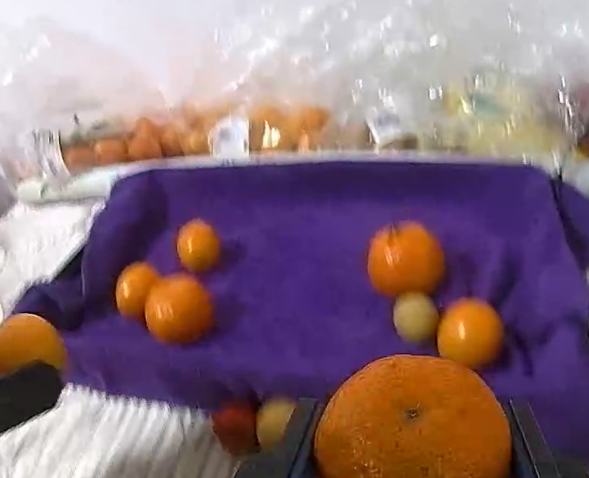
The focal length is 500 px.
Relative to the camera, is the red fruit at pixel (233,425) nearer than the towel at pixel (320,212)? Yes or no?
yes

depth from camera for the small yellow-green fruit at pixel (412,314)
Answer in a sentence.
The picture puts the small yellow-green fruit at pixel (412,314) at a depth of 25.0 cm.

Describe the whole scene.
Several round fruits, mostly orange, rest on a purple cloth laid over a white ribbed surface. Behind the cloth are clear plastic bags, some with more orange fruit inside. Dark gripper parts are visible along the lower edge of the view.

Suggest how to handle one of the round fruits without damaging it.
Grip it gently, without squeezing.

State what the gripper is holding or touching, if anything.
A large orange citrus fruit.

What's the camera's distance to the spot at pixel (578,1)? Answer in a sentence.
The distance from the camera to the spot at pixel (578,1) is 40.1 cm.

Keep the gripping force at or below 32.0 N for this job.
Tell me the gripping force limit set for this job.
The gripping force limit is 32.0 N.

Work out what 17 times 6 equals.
102

